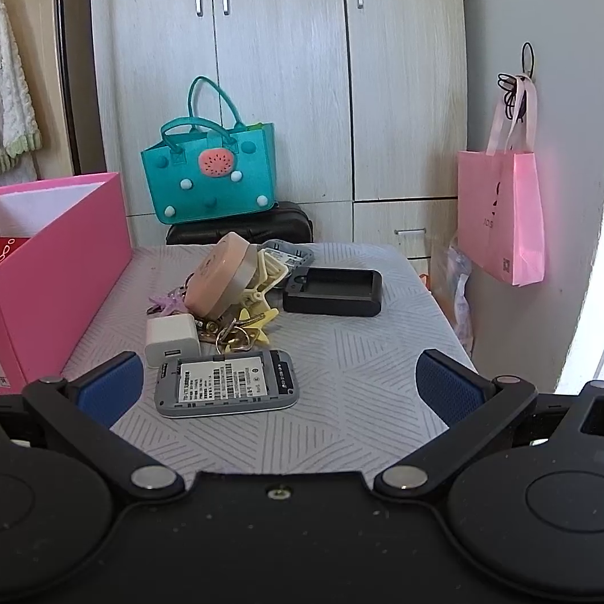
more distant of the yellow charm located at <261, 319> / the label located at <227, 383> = yellow charm
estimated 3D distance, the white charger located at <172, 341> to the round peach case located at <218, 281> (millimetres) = 69
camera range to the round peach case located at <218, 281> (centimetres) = 36
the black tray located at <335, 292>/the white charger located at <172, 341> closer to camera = white charger
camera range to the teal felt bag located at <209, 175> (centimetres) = 99
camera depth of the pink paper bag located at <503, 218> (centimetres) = 78
